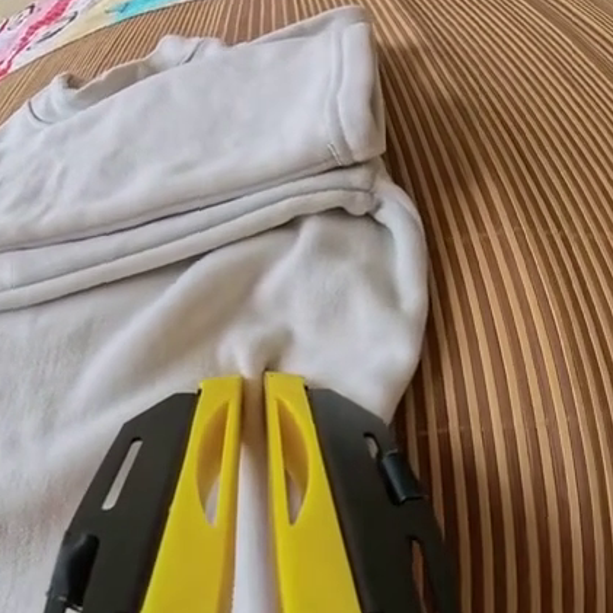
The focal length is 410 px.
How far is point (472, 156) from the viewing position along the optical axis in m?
0.234

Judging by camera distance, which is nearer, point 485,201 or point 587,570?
point 587,570

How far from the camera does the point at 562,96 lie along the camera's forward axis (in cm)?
26.1

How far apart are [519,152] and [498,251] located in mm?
86

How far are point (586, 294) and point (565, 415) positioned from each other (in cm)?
6.4

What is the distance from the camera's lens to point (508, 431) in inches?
5.83

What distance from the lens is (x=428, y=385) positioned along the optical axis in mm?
164

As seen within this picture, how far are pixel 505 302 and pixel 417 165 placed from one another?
0.101 meters

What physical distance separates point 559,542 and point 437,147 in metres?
0.219

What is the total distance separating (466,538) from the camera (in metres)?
0.128

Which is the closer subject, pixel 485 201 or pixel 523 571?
pixel 523 571

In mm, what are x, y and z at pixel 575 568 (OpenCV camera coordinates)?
(104, 88, 113)

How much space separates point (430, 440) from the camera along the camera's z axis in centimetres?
15.1

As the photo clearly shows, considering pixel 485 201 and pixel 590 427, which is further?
pixel 485 201

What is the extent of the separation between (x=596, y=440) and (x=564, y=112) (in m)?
0.231

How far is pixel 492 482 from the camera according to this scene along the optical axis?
13.8 cm

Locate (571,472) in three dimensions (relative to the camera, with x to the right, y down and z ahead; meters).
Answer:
(0.106, 0.058, 0.134)

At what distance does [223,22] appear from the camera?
432 millimetres

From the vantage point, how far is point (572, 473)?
0.438ft

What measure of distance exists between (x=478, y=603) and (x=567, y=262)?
0.159m

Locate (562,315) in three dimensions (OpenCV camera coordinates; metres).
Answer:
(0.118, -0.001, 0.171)
